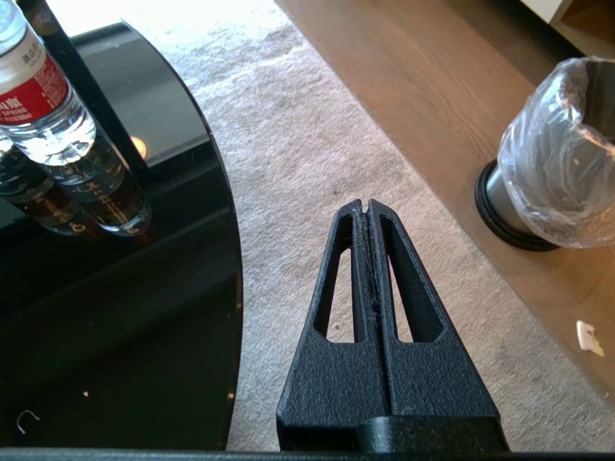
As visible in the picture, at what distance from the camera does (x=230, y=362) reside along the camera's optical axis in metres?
0.319

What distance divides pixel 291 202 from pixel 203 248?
525mm

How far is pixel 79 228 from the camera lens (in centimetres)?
37.1

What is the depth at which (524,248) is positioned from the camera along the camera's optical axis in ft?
2.725

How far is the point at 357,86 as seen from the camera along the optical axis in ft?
3.406

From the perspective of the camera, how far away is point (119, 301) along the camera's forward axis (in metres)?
0.342

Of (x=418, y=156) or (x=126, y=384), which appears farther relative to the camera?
(x=418, y=156)

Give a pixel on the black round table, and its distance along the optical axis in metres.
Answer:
(110, 308), 0.340 metres

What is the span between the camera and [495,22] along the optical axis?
1149 mm

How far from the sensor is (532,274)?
810 mm

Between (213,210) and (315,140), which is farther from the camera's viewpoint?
(315,140)

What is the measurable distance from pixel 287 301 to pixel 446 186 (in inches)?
16.82

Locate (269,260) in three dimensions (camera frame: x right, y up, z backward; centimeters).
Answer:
(-7.4, -6.0, -82.2)

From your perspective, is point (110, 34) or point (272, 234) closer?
point (110, 34)

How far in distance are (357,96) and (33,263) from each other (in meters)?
0.827

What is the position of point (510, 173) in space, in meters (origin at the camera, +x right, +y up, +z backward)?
(0.355, 0.099, -0.720)

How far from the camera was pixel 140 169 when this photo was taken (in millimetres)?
396

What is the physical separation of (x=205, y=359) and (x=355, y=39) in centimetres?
102.0
